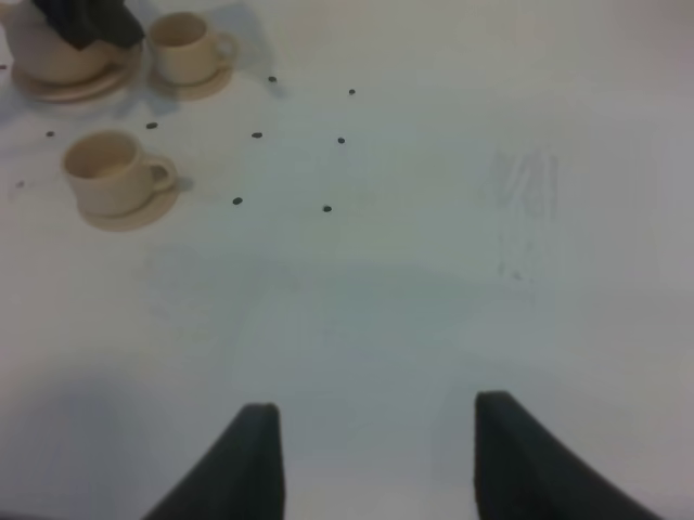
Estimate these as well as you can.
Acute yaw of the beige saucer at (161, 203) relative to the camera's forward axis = 68°
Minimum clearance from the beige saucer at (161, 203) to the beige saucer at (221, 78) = 10.1 cm
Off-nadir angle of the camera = 38°
